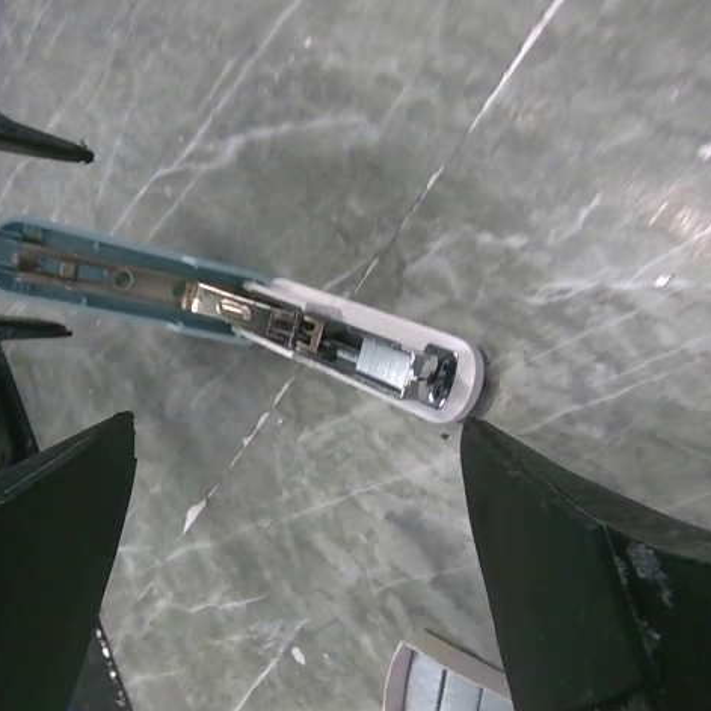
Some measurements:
The Euclidean distance from the gripper fingertips to the small whitish cardboard tray at pixel column 421, row 642 is 0.098 meters.
